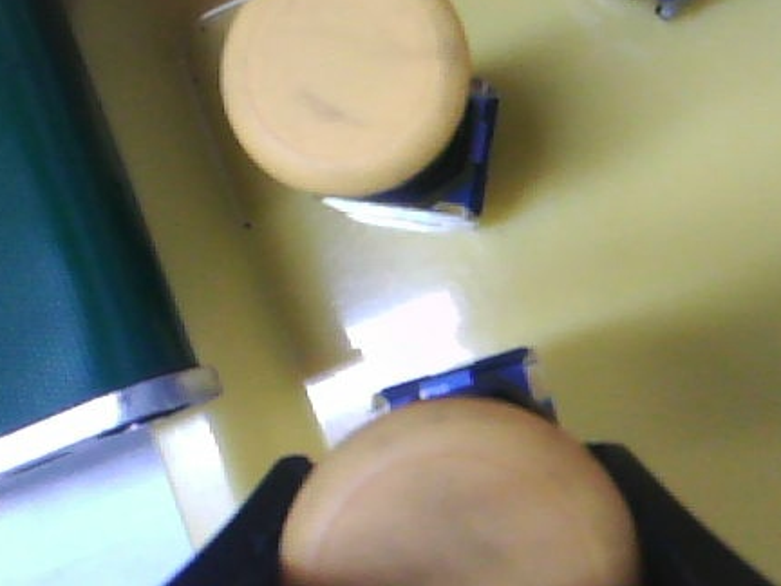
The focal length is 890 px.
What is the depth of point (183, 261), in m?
0.184
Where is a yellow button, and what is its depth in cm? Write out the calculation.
Pixel: (348, 58)
Endpoints: (225, 52), (468, 92)
Size in pixels = sqrt((468 - 225)^2 + (92 - 52)^2) = 246 px
Real size ≈ 3.8 cm
Distance = focal length * real size / size in pixels = 890 * 3.8 / 246 = 13.7 cm
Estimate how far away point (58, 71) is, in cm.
15.3
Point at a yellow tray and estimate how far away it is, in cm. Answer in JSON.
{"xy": [752, 236], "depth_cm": 20.0}
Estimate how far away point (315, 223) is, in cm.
21.1
